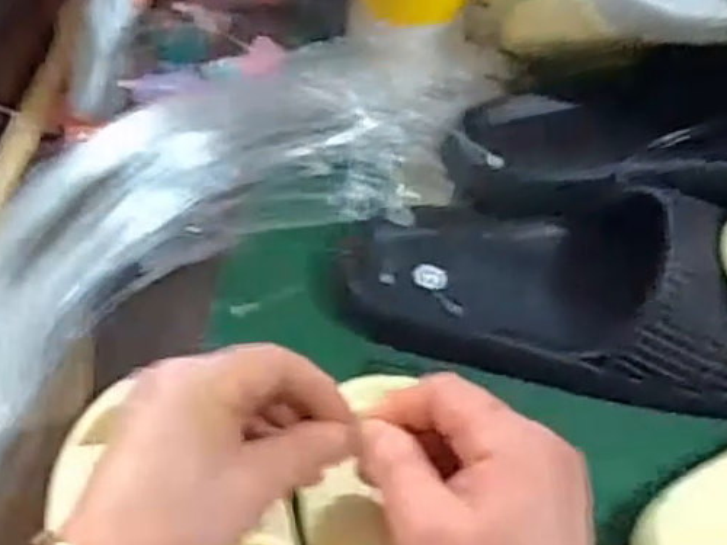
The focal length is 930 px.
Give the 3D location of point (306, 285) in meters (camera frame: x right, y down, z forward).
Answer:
(-0.030, 0.007, 0.480)

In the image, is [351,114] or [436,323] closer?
[436,323]

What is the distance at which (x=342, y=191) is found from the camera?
0.498m

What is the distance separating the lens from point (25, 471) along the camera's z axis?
0.422 metres

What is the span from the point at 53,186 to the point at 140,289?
0.276 ft

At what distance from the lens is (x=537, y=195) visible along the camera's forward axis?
0.505 metres

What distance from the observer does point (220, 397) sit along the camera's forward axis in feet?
1.067

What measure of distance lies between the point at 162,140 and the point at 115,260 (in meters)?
0.085

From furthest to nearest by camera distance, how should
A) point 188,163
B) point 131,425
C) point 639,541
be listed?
point 188,163 > point 639,541 > point 131,425

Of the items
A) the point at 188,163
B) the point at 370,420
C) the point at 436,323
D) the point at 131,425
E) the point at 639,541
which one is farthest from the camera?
the point at 188,163

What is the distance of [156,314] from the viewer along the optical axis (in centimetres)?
47.3

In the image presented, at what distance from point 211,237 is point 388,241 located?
0.095 m

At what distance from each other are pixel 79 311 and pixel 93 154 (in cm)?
10.5

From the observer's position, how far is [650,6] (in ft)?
1.605

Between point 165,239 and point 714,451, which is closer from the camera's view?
point 714,451

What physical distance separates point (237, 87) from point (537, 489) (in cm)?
32.2

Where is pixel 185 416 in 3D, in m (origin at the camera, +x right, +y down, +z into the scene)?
(-0.062, 0.050, 0.317)

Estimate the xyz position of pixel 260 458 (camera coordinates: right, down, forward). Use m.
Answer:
(-0.037, 0.067, 0.328)

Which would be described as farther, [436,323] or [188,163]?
[188,163]

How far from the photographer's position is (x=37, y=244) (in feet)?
1.577

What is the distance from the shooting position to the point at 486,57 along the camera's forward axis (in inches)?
22.52

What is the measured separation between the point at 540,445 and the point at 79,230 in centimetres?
28.2

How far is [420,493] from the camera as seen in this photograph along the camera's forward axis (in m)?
0.327
